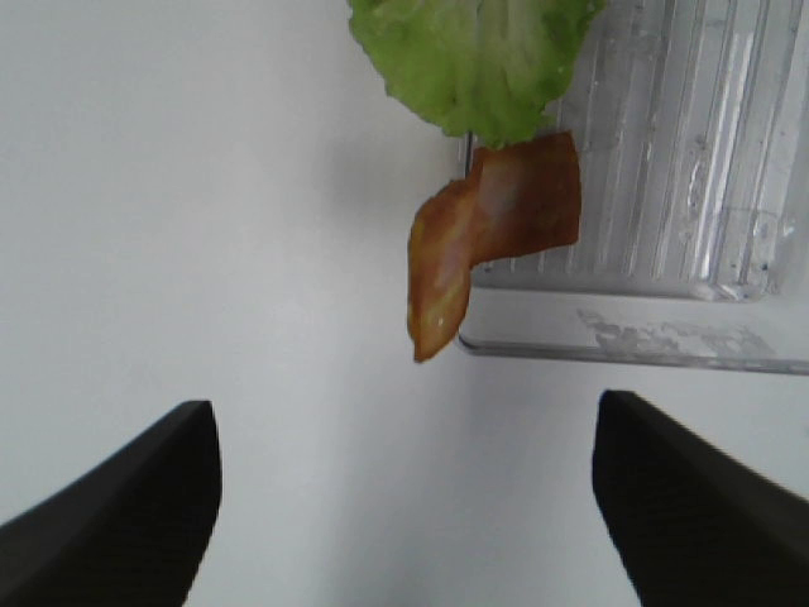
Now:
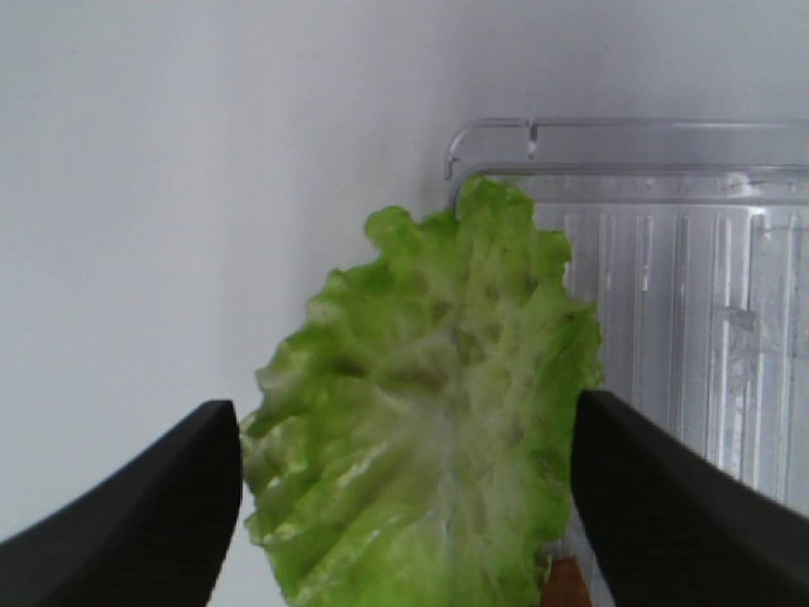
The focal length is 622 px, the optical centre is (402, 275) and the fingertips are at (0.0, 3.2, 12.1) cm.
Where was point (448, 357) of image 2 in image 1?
out of view
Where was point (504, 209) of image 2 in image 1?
out of view
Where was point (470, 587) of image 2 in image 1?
[492, 78]
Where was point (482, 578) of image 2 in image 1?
[501, 76]
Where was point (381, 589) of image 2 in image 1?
[424, 49]
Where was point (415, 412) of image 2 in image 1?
out of view
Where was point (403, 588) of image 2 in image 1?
[441, 53]
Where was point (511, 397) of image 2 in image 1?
out of view
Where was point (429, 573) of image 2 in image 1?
[461, 45]
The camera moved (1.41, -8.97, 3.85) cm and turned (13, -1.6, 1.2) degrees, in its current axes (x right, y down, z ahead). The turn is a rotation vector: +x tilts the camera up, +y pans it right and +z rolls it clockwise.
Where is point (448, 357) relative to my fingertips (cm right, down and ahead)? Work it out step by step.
In image 1: out of view, so can't triangulate
Depth by eye ≈ 14.0 cm
Right of the camera = (x − centre x) × depth ÷ focal length = (448 − 402) × 14.0 ÷ 622 = 1.0 cm
Down from the camera = (y − centre y) × depth ÷ focal length = (357 − 275) × 14.0 ÷ 622 = 1.8 cm
From the fingertips = (right, down, depth) − fingertips = (1.0, 1.8, 14.0) − (0.0, 3.2, 12.1) = (1.0, -1.4, 1.9) cm
Between the fingers? no
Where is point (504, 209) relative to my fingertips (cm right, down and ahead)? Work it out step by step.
In image 1: out of view, so can't triangulate
Depth by eye ≈ 15.3 cm
Right of the camera = (x − centre x) × depth ÷ focal length = (504 − 402) × 15.3 ÷ 622 = 2.5 cm
Down from the camera = (y − centre y) × depth ÷ focal length = (209 − 275) × 15.3 ÷ 622 = -1.6 cm
From the fingertips = (right, down, depth) − fingertips = (2.5, -1.6, 15.3) − (0.0, 3.2, 12.1) = (2.5, -4.8, 3.2) cm
Between the fingers? no
